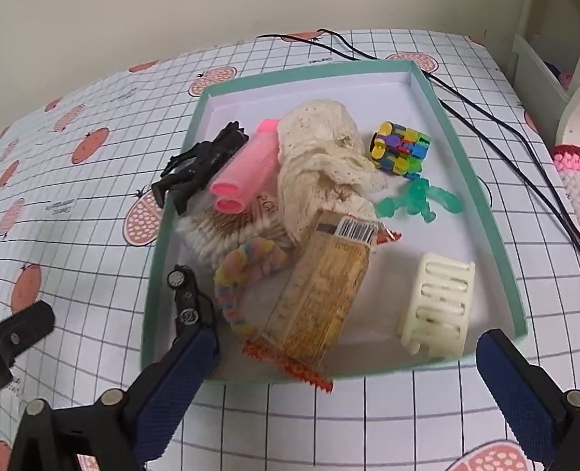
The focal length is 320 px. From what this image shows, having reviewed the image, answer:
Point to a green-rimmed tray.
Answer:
(455,130)

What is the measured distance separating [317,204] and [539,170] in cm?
21.2

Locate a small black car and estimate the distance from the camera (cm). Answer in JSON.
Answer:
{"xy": [185, 296], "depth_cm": 18.8}

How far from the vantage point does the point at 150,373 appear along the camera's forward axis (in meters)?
0.08

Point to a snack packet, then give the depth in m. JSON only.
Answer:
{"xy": [326, 291], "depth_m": 0.157}

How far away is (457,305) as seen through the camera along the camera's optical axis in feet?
0.45

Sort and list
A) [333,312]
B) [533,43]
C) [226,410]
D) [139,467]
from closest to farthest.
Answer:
1. [139,467]
2. [333,312]
3. [226,410]
4. [533,43]

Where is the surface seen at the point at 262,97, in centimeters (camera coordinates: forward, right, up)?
(32.8, -3.4, 15.1)

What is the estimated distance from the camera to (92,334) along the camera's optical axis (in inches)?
8.80

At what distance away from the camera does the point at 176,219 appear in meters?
0.23

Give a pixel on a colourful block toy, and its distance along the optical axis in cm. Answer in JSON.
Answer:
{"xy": [401, 148], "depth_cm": 21.4}

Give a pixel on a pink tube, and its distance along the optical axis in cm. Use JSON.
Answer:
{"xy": [248, 171], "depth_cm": 19.5}

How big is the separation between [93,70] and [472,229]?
2.483 feet

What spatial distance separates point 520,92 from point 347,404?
53.9 cm

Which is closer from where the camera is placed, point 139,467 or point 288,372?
point 139,467

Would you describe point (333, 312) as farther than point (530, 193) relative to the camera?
No

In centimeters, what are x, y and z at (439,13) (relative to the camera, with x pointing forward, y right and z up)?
(38.3, 22.5, 36.5)

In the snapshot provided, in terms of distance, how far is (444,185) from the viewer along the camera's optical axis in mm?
228

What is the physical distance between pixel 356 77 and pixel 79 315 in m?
0.36

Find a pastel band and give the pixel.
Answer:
[245, 270]

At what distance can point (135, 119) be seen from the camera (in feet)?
1.25

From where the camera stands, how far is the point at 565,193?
0.20 metres

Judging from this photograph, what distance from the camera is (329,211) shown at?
7.25 inches
